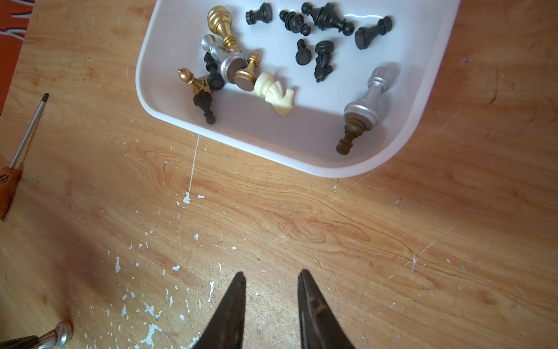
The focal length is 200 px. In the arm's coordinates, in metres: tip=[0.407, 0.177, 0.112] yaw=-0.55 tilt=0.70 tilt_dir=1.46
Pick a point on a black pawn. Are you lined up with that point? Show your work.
Black pawn: at (367, 33)
Spot straight below the gripper: (308, 244)
Gap right in the image ~ 0.060 m
Gap up in the image ~ 0.173 m
Image right, in the arm's axes = (cos(yaw), sin(yaw)) = (cos(-0.55), sin(-0.55)) = (0.853, -0.523)
Image up, in the arm's axes = (-sin(yaw), cos(yaw)) = (0.523, 0.853)
Move = gap right * image right + gap up * image up = 0.060 * (0.853, -0.523) + 0.173 * (0.523, 0.853) = (0.142, 0.116) m
Goal = tip + move = (0.407, 0.177) + (0.142, 0.116) = (0.549, 0.293) m
Distance to move = sqrt(0.142**2 + 0.116**2) = 0.183 m
Lined up (within 0.02 m)? 0.183 >= 0.02, so no
